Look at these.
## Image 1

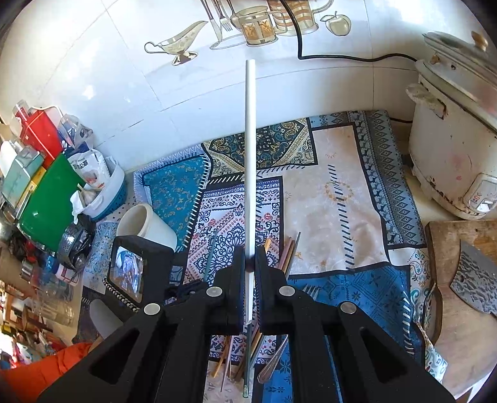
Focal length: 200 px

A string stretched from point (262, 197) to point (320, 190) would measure 0.11 m.
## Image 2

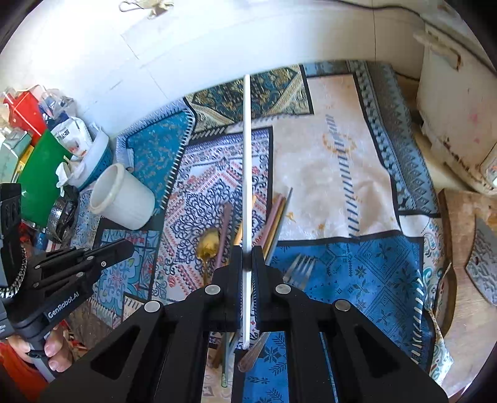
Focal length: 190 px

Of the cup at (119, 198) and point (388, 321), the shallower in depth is point (388, 321).
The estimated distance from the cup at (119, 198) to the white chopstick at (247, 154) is 0.21 m.
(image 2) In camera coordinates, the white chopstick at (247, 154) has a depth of 0.14 m.
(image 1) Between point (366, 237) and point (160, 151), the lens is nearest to point (366, 237).
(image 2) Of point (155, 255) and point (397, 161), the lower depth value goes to point (397, 161).
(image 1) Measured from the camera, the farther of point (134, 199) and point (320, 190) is point (134, 199).
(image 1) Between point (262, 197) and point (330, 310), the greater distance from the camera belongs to point (262, 197).
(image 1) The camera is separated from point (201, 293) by 0.08 m.
